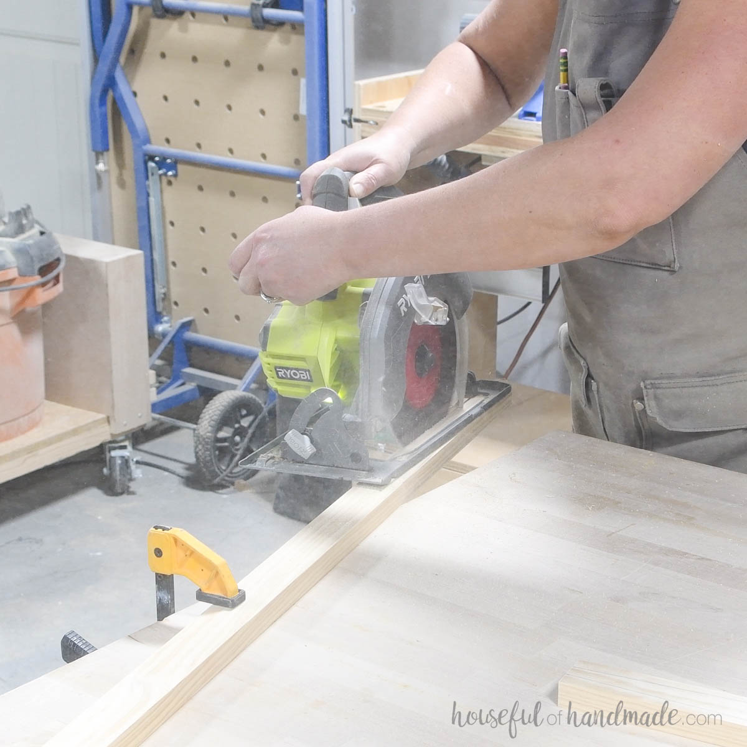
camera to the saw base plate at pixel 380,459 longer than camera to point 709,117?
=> Yes
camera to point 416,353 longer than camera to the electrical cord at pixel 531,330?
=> No
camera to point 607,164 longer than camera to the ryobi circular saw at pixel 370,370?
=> No
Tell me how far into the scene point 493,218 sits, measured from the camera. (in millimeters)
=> About 1253 millimeters
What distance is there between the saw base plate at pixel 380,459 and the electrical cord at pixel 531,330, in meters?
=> About 0.949 meters
